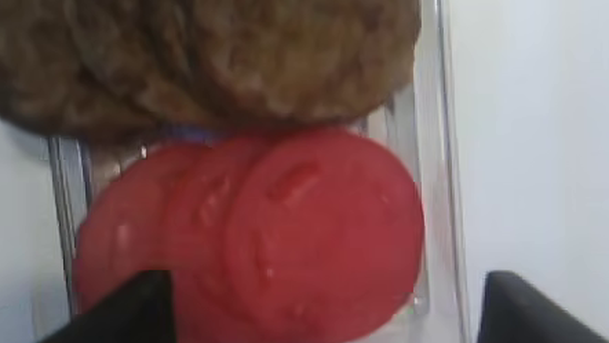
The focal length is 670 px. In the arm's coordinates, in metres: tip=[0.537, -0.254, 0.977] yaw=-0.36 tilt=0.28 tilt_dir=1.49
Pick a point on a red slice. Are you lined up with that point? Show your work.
Red slice: pixel (323, 232)
Where the gripper would land: (352, 215)
Gap right in the picture ≈ -0.011 m
Gap up in the picture ≈ -0.006 m
Picture right, in the arm's axes = (cos(yaw), sin(yaw)) = (cos(-0.36), sin(-0.36)) = (0.936, -0.352)
Picture up, in the arm's axes = (-sin(yaw), cos(yaw)) = (0.352, 0.936)
Move = gap right × picture right + gap up × picture up = -0.011 × (0.936, -0.352) + (-0.006) × (0.352, 0.936) = (-0.012, -0.002) m
New position = tip + move = (0.537, -0.254) + (-0.012, -0.002) = (0.525, -0.256) m
Length of the move = √((-0.012)² + (-0.002)²) = 0.012 m
Lined up (within 0.02 m)? 0.012 < 0.02, so yes
